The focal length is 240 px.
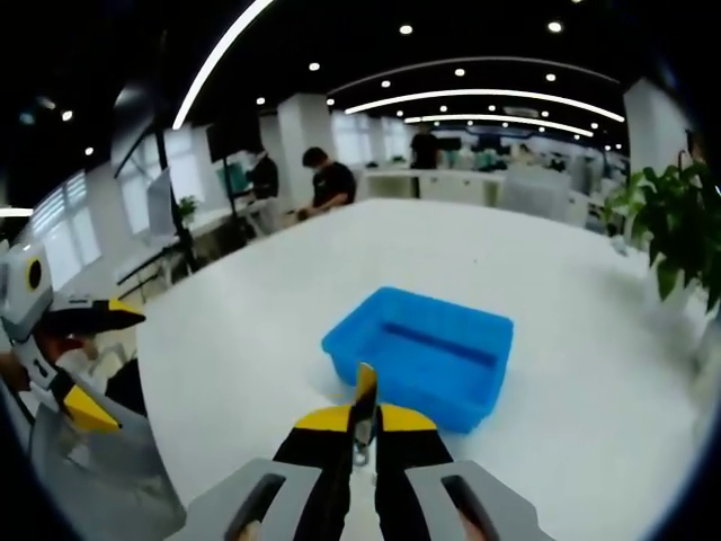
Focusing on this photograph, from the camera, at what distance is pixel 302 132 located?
2.983 meters

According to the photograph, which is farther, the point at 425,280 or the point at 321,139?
the point at 321,139

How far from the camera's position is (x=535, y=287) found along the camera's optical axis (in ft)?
1.156

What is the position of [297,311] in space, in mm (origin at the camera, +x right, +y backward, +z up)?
(-107, -377, -42)

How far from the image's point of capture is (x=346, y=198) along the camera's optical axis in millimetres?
1991

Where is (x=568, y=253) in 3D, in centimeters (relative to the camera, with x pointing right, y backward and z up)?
(54.2, -45.6, 8.8)

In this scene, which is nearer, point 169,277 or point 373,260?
point 373,260

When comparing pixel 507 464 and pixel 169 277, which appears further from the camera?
pixel 169 277

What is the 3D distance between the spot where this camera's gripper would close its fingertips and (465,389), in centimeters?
14.5

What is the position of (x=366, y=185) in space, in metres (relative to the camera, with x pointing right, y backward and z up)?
(0.038, -3.043, 1.365)

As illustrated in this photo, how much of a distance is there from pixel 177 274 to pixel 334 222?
5.775 feet

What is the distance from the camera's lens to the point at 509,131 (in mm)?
3410

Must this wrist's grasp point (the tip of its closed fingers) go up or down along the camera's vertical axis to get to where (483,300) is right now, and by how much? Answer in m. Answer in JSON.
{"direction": "up", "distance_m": 0.039}

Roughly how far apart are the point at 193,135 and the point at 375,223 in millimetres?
4175

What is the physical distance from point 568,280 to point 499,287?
0.185 meters

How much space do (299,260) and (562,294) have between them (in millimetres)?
579

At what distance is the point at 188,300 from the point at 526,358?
66.9 cm

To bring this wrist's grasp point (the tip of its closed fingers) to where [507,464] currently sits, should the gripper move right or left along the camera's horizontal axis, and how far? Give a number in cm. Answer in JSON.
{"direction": "right", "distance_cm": 12.1}

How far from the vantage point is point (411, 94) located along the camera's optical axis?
10.893ft

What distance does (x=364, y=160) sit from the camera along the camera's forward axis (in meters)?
4.906

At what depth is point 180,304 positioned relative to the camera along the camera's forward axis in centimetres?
45.2

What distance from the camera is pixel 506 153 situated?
11.992ft

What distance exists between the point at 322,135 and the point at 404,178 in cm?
151.4

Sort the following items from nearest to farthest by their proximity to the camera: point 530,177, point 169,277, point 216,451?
1. point 216,451
2. point 530,177
3. point 169,277

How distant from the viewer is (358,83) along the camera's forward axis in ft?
9.903

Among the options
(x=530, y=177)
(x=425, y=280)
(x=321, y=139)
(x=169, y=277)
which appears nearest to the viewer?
(x=425, y=280)

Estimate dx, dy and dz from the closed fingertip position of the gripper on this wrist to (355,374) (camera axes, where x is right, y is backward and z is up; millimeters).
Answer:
(-12, -100, -26)
